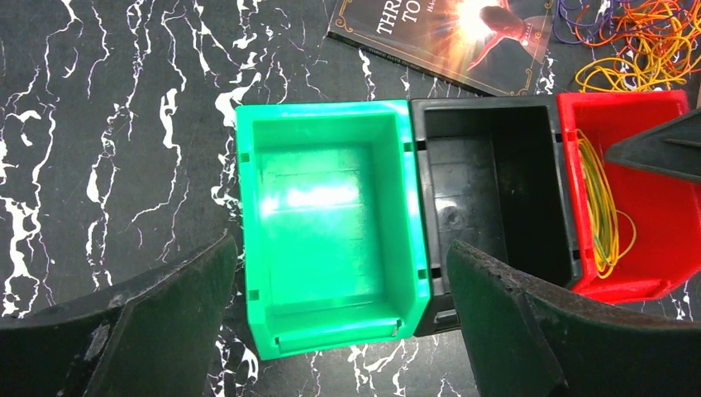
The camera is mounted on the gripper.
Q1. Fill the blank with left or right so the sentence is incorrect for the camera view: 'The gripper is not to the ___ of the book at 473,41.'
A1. left

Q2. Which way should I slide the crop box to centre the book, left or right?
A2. right

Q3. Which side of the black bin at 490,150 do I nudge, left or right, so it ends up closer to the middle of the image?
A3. right

